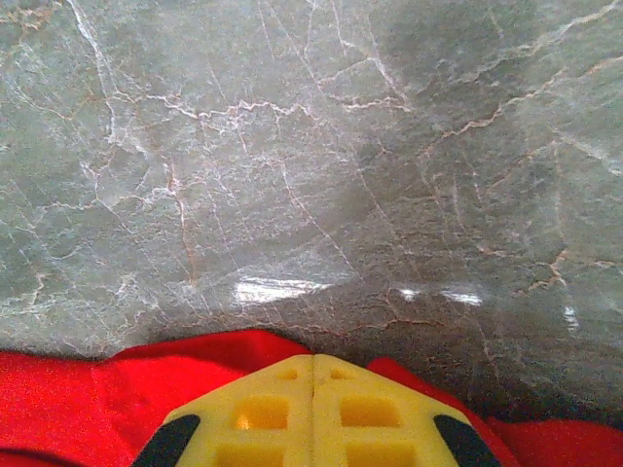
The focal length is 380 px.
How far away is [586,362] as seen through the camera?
10.0 cm

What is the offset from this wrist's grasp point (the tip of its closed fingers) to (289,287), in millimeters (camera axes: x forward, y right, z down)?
(27, -9, -17)

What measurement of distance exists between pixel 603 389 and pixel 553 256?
1.68 inches

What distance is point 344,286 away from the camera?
0.373ft

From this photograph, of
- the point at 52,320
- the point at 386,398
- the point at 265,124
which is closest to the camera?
the point at 386,398

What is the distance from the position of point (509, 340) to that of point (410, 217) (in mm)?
45

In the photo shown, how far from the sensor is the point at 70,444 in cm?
17.0

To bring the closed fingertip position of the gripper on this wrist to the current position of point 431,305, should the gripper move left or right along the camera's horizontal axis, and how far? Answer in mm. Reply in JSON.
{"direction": "right", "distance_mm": 33}

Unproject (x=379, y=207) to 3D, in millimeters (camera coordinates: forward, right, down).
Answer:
(101, 17, -6)

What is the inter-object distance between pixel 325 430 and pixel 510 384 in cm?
7.6

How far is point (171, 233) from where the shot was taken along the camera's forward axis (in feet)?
0.413

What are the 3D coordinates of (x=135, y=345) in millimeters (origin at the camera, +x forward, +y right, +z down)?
(156, -74, 48)

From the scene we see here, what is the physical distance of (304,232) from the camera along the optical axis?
11.0 centimetres

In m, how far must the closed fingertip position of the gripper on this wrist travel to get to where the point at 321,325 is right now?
0.029

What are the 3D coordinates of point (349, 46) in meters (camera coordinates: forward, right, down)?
(0.088, 0.008, -0.043)

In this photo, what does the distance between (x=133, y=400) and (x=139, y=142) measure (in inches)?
3.73

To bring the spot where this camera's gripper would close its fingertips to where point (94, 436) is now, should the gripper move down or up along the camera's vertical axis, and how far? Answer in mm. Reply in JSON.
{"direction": "down", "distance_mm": 55}

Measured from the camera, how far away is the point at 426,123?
89 mm

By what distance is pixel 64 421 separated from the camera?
169mm

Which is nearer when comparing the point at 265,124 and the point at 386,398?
the point at 386,398

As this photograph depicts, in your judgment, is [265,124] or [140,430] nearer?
[265,124]

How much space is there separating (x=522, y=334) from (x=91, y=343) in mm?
168

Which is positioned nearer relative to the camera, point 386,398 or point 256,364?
point 386,398

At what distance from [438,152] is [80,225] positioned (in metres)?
0.125

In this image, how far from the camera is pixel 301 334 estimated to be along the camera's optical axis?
0.126 meters

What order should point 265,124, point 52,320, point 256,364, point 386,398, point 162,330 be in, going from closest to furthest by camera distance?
point 386,398, point 265,124, point 256,364, point 162,330, point 52,320

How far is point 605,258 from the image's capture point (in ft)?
0.291
